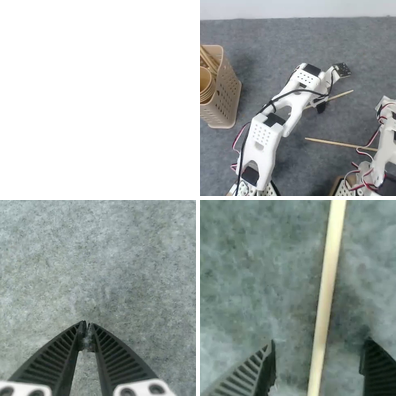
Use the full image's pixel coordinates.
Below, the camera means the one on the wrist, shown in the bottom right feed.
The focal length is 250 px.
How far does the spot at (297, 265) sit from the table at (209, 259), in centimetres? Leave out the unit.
3.9
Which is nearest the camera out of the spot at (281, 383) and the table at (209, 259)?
table at (209, 259)
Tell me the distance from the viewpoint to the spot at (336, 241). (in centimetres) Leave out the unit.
10.3
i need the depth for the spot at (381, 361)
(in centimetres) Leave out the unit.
10.3
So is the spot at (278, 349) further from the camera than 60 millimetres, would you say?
yep
